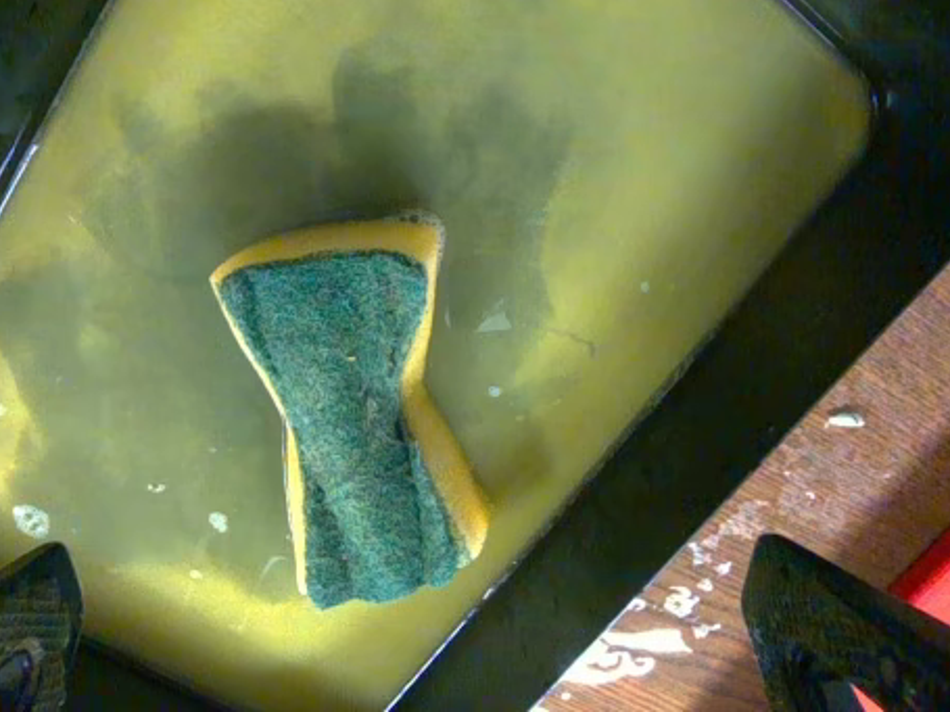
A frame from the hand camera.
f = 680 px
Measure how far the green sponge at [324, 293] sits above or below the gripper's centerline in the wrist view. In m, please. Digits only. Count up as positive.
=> +0.016
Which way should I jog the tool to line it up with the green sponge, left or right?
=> left
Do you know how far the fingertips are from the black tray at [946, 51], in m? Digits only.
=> 0.156
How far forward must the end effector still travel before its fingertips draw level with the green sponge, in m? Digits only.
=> 0.065
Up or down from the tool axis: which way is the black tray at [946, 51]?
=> up
